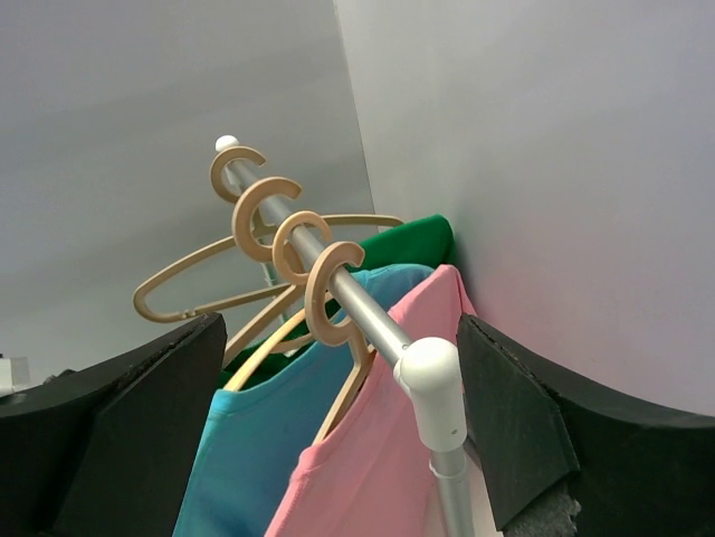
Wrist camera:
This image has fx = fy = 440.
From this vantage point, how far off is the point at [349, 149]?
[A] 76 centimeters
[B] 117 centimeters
A
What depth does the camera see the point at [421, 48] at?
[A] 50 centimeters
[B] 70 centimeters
A
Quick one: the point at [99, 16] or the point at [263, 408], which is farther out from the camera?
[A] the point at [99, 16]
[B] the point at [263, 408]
A
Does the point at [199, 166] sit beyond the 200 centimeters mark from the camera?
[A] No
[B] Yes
A
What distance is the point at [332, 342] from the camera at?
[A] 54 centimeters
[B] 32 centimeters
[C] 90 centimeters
B
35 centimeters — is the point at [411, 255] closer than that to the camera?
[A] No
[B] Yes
A
